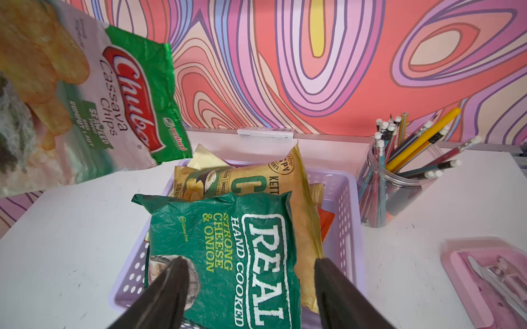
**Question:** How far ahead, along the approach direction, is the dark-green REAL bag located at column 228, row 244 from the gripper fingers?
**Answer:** About 9.7 cm.

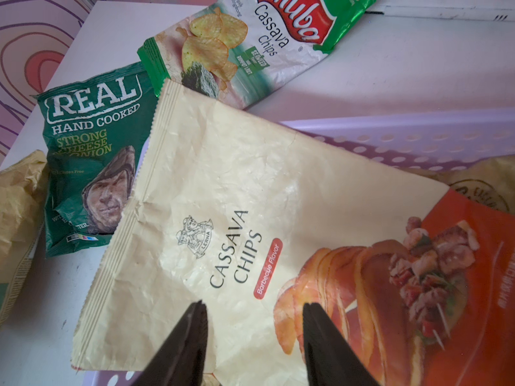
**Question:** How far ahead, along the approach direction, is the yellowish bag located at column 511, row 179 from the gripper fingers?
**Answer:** About 5.9 cm.

